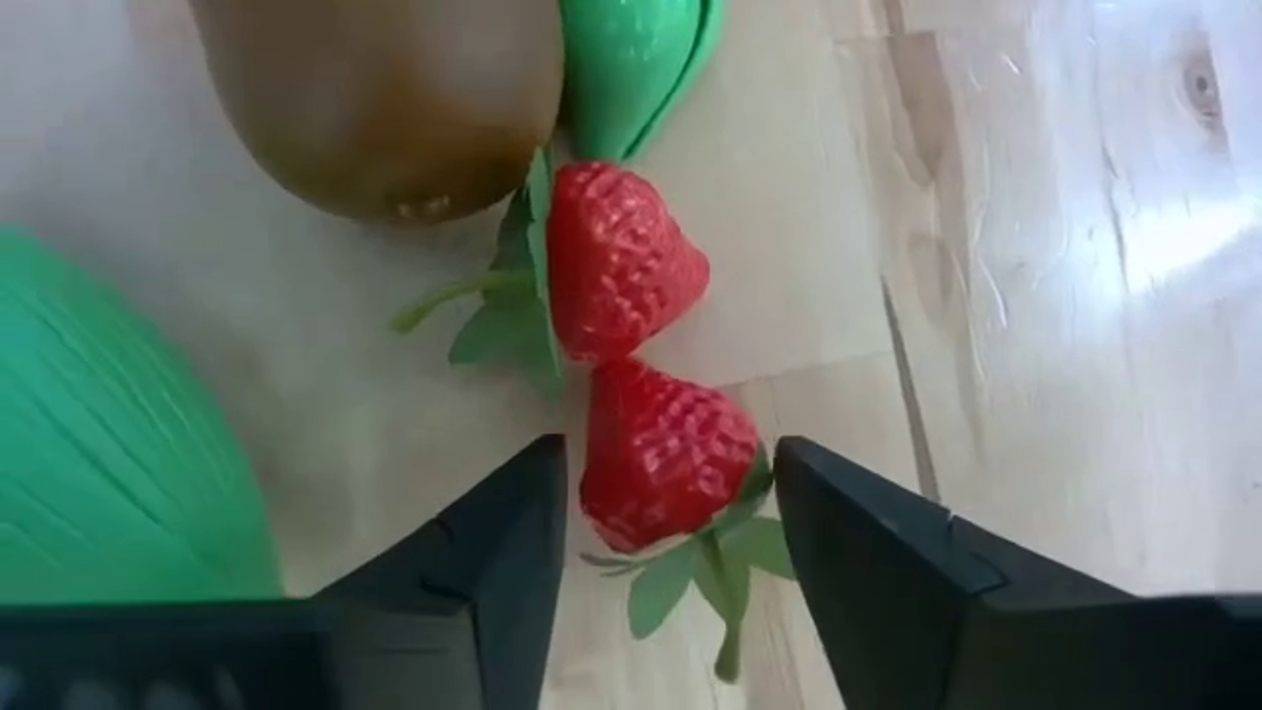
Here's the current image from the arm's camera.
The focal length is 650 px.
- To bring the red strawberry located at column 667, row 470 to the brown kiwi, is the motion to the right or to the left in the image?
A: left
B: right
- A
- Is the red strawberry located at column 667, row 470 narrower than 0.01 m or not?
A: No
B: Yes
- A
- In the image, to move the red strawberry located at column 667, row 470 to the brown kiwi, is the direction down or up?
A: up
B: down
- A
